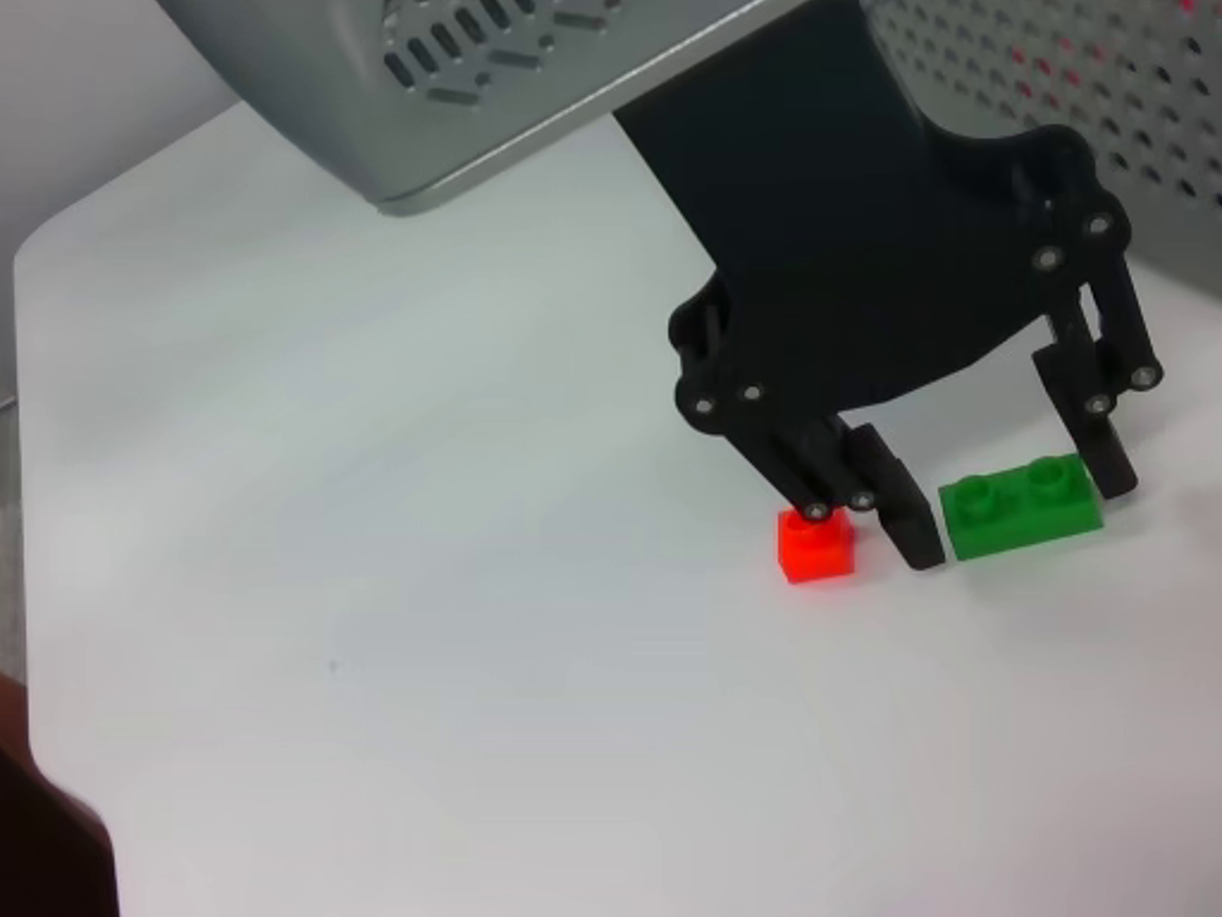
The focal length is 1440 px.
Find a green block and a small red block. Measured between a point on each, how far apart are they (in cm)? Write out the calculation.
Green block: at (1020, 505), depth ≈ 32.1 cm
Small red block: at (812, 545), depth ≈ 33.6 cm
Gap in the image plane ≈ 4.3 cm
Depth gap = 33.6 - 32.1 = 1.5 cm
Distance = √(gap in the image plane² + depth gap²) = √(4.3² + 1.5²) = 4.6 cm
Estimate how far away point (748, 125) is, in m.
0.23
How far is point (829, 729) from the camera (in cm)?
31.0
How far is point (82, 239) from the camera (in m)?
0.70
